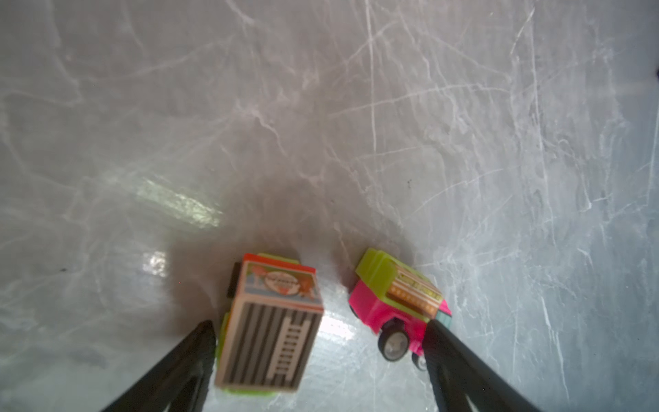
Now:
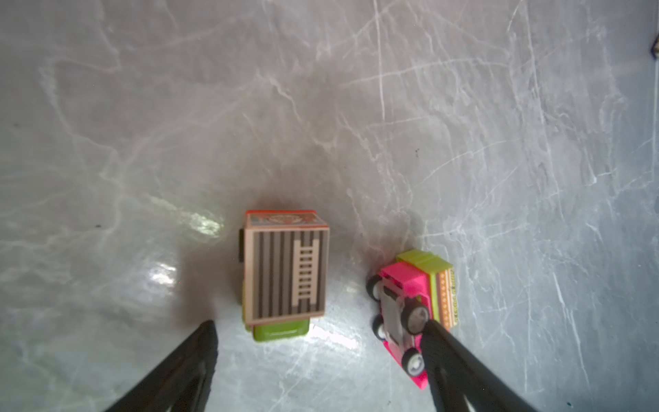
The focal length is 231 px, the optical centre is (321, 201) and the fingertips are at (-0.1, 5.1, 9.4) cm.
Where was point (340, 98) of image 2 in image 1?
[328, 129]
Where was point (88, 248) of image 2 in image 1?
[53, 292]
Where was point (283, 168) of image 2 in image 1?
[266, 203]
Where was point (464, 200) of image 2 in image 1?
[456, 230]
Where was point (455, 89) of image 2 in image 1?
[452, 117]
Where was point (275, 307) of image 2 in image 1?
[248, 375]
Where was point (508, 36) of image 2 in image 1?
[511, 59]
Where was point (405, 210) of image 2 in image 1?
[395, 242]
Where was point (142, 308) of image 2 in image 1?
[115, 350]
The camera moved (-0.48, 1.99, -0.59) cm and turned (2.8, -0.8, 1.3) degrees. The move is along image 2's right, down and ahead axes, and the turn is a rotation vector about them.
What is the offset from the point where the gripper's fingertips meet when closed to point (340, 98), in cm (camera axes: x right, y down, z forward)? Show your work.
Same point in image 1: (328, 129)
Lens distortion: small
Without the rotation = (328, 129) rotated by (-2.8, 0.8, -1.3) degrees = (330, 141)
Parallax in y = 141 − 98 = 43 px
Pixels from centre = 141 − 201 = -60 px
Depth = (focal length × move down − pixels from centre × move ahead) ÷ parallax = (231 × 1.99 − (-60) × (-0.59)) ÷ 43 = (459.69 − 35.4) ÷ 43 = 424.29 ÷ 43 = 9.9 cm
Right of the camera ≈ 0.8 cm
Down from the camera ≈ -4.1 cm
From the fingertips = (right, down, depth) − fingertips = (0.8, -4.1, 9.9) − (-0.1, 5.1, 9.4) = (0.9, -9.2, 0.5) cm
Between the fingers? no
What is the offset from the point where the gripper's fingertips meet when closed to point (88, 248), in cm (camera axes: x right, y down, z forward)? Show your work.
Same point in image 1: (53, 292)
Lens distortion: small
Without the rotation = (53, 292) rotated by (-2.8, 0.8, -1.3) degrees = (57, 310)
Parallax in y = 310 − 248 = 62 px
Pixels from centre = 310 − 201 = 109 px
Depth = (focal length × move down − pixels from centre × move ahead) ÷ parallax = (231 × 1.99 − 109 × (-0.59)) ÷ 62 = (459.69 − (-64.31)) ÷ 62 = 524 ÷ 62 = 8.5 cm
Right of the camera = (x − centre x) × depth ÷ focal length = (88 − 321) × 8.5 ÷ 231 = -8.6 cm
Down from the camera = (y − centre y) × depth ÷ focal length = (248 − 201) × 8.5 ÷ 231 = 1.7 cm
From the fingertips = (right, down, depth) − fingertips = (-8.6, 1.7, 8.5) − (-0.1, 5.1, 9.4) = (-8.5, -3.4, -0.9) cm
Between the fingers? no
